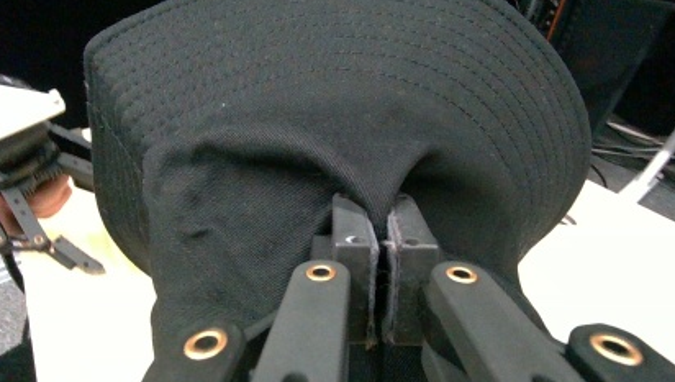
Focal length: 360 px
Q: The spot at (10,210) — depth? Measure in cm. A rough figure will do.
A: 26 centimeters
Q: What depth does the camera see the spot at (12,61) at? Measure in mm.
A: 904 millimeters
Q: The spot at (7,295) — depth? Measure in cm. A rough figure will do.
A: 105 centimeters
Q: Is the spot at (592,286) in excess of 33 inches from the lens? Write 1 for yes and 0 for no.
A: 0
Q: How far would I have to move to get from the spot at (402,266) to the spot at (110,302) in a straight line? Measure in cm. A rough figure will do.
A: 36 centimeters
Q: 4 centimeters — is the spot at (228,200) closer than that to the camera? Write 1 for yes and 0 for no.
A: 0
